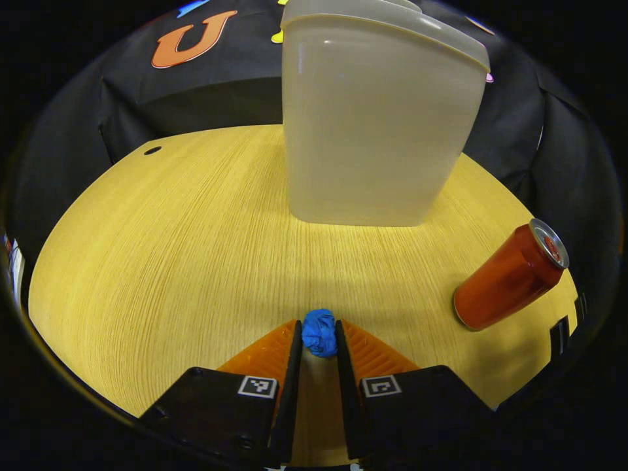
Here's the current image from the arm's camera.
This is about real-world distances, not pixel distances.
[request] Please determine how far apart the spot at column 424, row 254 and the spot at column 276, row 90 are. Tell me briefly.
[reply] About 22.0 inches apart.
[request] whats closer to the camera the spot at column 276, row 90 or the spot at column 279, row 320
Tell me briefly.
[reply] Should be the spot at column 279, row 320.
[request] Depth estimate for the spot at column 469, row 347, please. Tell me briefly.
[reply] It's roughly 4.8 inches from the lens.
